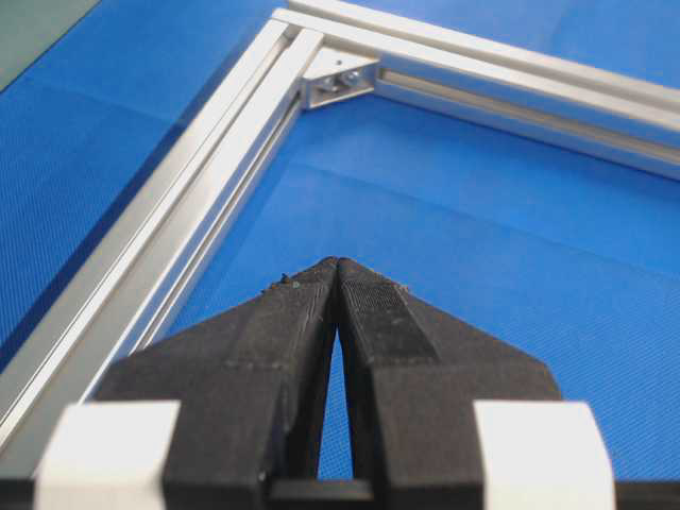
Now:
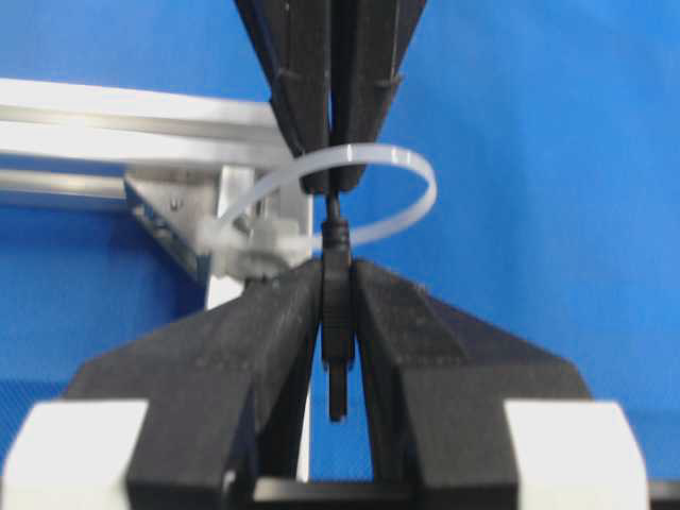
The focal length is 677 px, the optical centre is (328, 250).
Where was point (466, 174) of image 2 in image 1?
out of view
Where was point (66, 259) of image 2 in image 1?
[678, 212]
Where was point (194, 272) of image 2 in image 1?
out of view
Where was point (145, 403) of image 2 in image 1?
on the gripper
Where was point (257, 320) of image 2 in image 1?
on the gripper
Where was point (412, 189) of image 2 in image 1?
out of view
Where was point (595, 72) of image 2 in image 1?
out of view
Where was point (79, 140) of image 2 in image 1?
out of view
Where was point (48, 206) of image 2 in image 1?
[663, 176]
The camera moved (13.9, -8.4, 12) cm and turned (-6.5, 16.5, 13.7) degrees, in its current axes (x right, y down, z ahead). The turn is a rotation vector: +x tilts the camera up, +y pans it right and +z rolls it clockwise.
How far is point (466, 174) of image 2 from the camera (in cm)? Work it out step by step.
Match in image 1: out of view, so can't triangulate
Depth by eye ≈ 26.6 cm
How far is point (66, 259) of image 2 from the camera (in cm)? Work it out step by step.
Match in image 1: (678, 212)
Lens distortion: small
Corrected for the turn = (678, 212) rotated by (6.5, -16.5, -13.7) degrees = (437, 88)
Disparity in x = 437 − 66 = 371 px
Pixels from centre = 437 − 328 = 109 px
Depth = (focal length × move right − pixels from centre × move ahead) / disparity = (677 × 13.9 − 109 × 12) / 371 = (9410.3 − 1308) / 371 = 8102.3 / 371 = 21.8 cm
